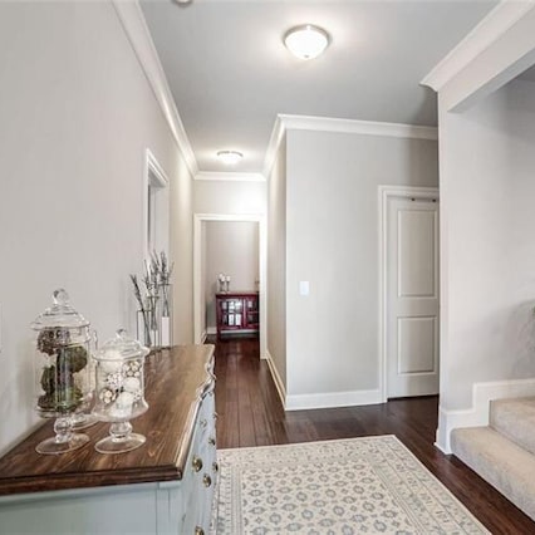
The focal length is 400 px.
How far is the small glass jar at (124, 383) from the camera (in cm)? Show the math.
Opposite edges: (120, 328), (118, 453)
Actual size: about 34.8 cm
Size in the image = sqrt((120 - 118)^2 + (453 - 328)^2) = 125 px
Distance from the camera = focal length * actual size / size in the image = 400 * 34.8 / 125 = 111.4 cm
